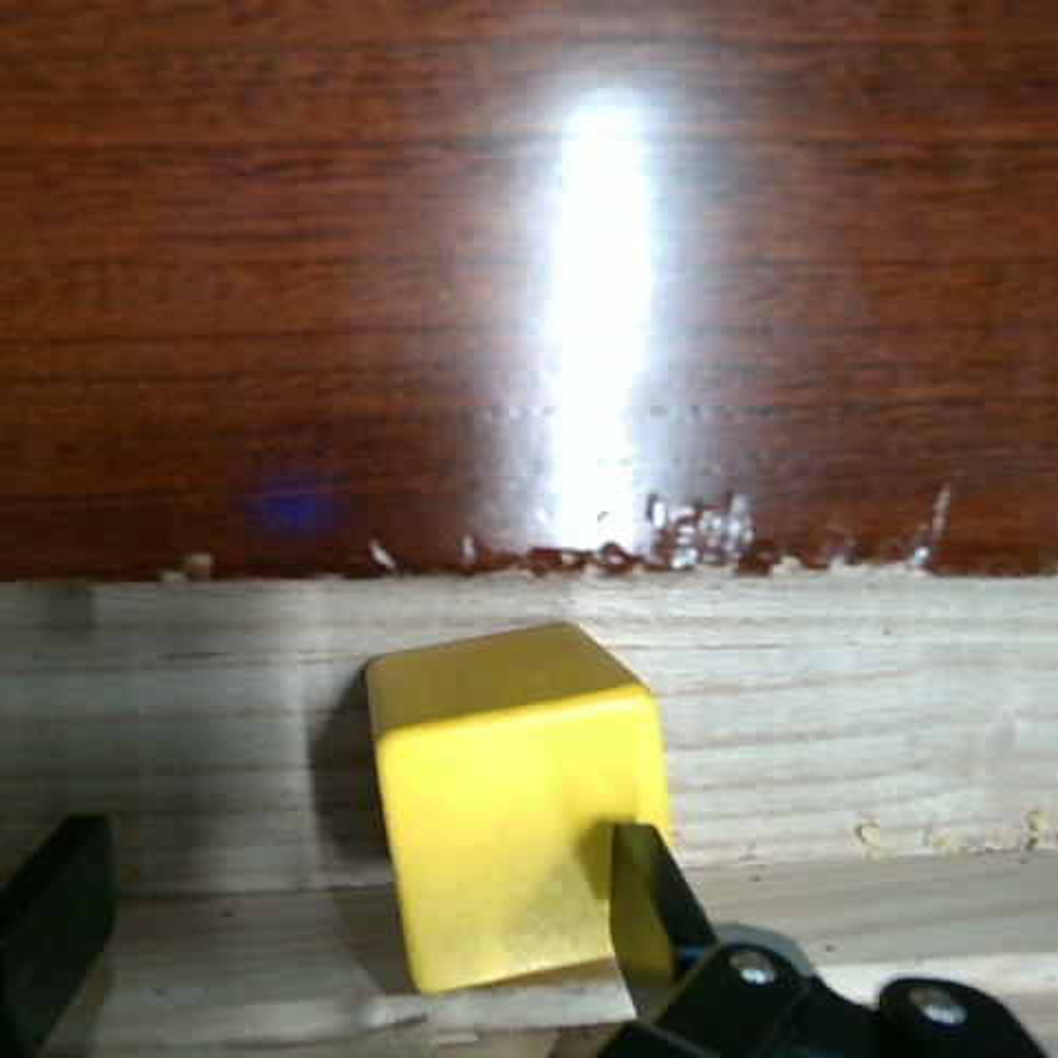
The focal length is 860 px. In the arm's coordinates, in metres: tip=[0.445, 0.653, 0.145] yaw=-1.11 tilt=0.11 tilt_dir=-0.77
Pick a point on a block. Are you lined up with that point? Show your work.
Block: at (521, 805)
Where the gripper would land: (363, 783)
Gap right in the picture ≈ 0.026 m
Gap up in the picture ≈ 0.014 m (measured parallel to the ground, though from here the point appears below the landing spot)
Picture right, in the arm's axes = (cos(yaw), sin(yaw)) = (cos(-1.11), sin(-1.11)) = (0.445, -0.896)
Picture up, in the arm's axes = (-sin(yaw), cos(yaw)) = (0.896, 0.445)
Move = gap right × picture right + gap up × picture up = 0.026 × (0.445, -0.896) + 0.014 × (0.896, 0.445) = (0.024, -0.017) m
Target = tip + move = (0.445, 0.653) + (0.024, -0.017) = (0.469, 0.636) m
Distance to move = √(0.024² + (-0.017)²) = 0.029 m
Lined up (within 0.02 m)? 0.029 ≥ 0.02, so no
